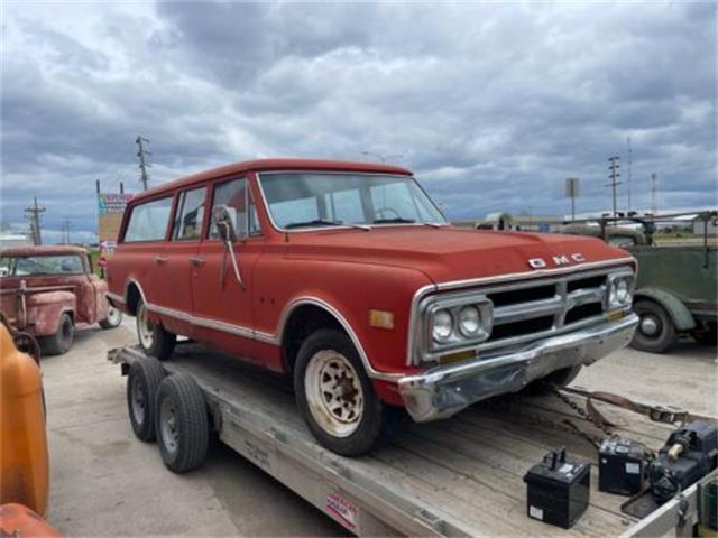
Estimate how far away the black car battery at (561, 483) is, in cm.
257.6
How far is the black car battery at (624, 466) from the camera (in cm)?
281.6
